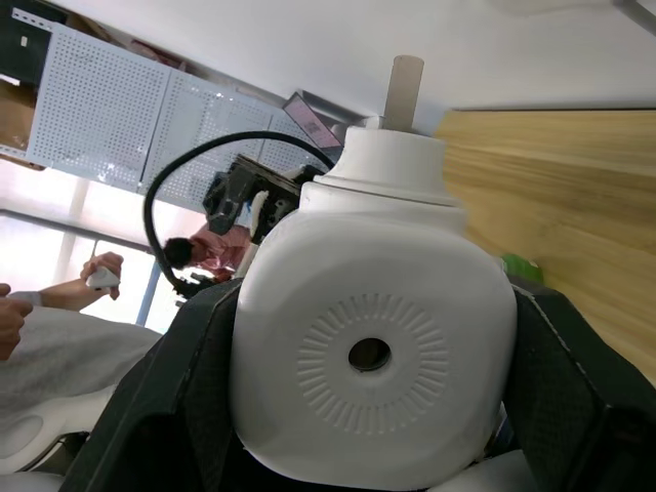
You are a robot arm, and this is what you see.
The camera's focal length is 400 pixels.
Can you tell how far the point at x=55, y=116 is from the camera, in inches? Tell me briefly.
The scene depth at the point at x=55, y=116 is 45.0 inches.
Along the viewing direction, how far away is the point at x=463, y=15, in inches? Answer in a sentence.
The distance from the camera to the point at x=463, y=15 is 10.9 inches.
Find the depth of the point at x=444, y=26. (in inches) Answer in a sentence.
Judging by eye, the point at x=444, y=26 is 12.1 inches from the camera.
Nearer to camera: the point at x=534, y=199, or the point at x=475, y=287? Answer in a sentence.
Depth-wise, of the point at x=534, y=199 and the point at x=475, y=287, the nearer is the point at x=475, y=287.
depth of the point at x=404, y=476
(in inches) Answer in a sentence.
The camera sees the point at x=404, y=476 at a depth of 3.2 inches.
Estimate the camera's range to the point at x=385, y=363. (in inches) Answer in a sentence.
In camera coordinates, the point at x=385, y=363 has a depth of 3.1 inches.
